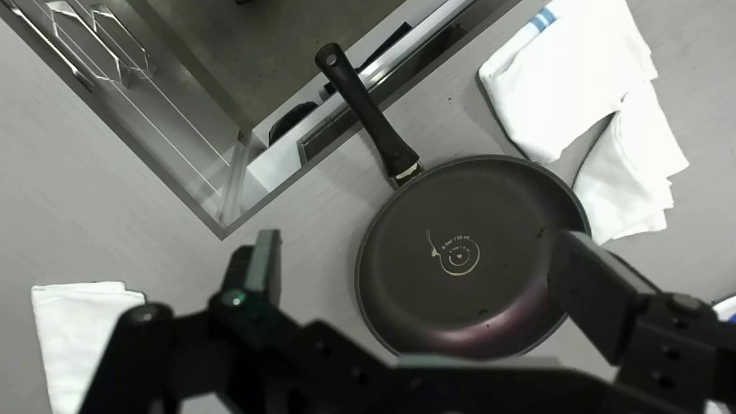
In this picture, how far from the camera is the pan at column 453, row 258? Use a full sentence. The camera is separated from the pan at column 453, row 258 by 69.4 cm.
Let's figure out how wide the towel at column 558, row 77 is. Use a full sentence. The true width of the towel at column 558, row 77 is 19.7 cm.
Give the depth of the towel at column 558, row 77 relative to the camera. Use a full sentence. Along the camera's viewing axis, the towel at column 558, row 77 is 61.3 cm out.
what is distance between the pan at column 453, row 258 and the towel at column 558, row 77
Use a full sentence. Measured point to point, the pan at column 453, row 258 and the towel at column 558, row 77 are 27.2 cm apart.
